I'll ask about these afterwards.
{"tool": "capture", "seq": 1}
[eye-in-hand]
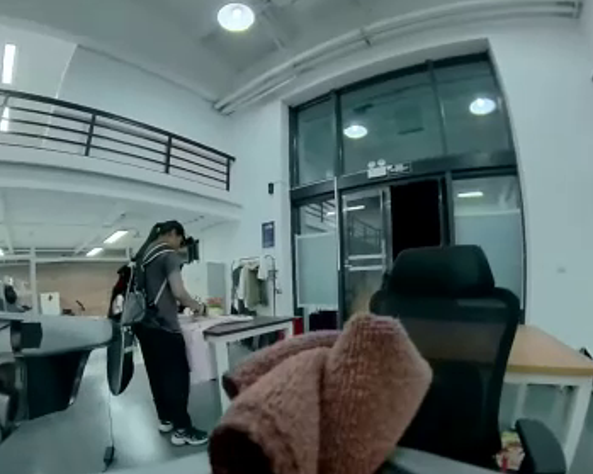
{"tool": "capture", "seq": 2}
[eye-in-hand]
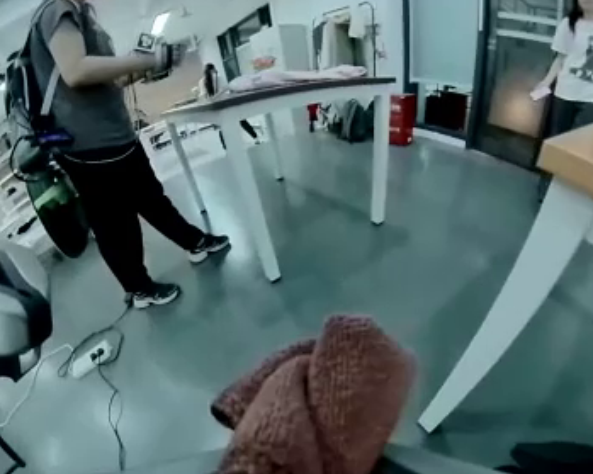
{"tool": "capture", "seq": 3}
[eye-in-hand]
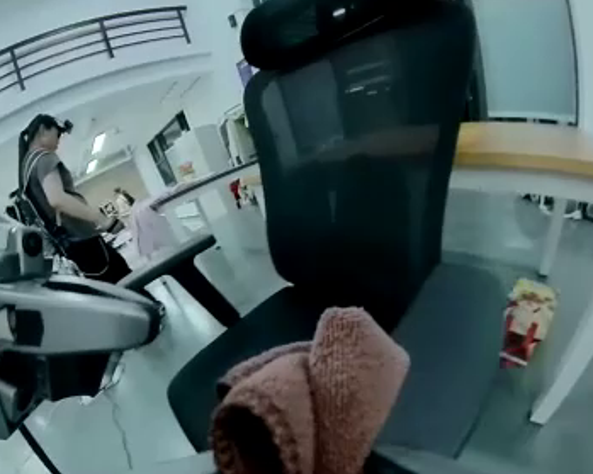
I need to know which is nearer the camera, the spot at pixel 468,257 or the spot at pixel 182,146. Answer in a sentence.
Checking the spot at pixel 468,257 against the spot at pixel 182,146, the one with less depth is the spot at pixel 468,257.
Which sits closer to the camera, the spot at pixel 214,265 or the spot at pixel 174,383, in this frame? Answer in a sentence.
Looking at the spot at pixel 214,265 and the spot at pixel 174,383, what sits nearer the lens is the spot at pixel 174,383.
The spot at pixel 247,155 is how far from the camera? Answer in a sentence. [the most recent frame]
Measured from the camera, the spot at pixel 247,155 is 3.84 meters away.
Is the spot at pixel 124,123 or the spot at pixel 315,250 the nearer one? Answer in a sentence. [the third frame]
Between the spot at pixel 124,123 and the spot at pixel 315,250, the one closer to the camera is the spot at pixel 315,250.
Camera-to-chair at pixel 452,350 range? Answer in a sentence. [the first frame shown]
The chair at pixel 452,350 is at a depth of 0.68 meters.
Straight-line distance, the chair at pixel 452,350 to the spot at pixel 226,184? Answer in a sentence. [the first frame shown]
Measured point to point, the chair at pixel 452,350 and the spot at pixel 226,184 are 4.97 meters apart.
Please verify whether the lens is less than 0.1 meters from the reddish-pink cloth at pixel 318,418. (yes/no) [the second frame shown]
yes
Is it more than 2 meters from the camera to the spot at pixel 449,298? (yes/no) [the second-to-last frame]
no
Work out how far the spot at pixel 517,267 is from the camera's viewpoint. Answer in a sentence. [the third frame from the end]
The image puts the spot at pixel 517,267 at a depth of 2.54 meters.
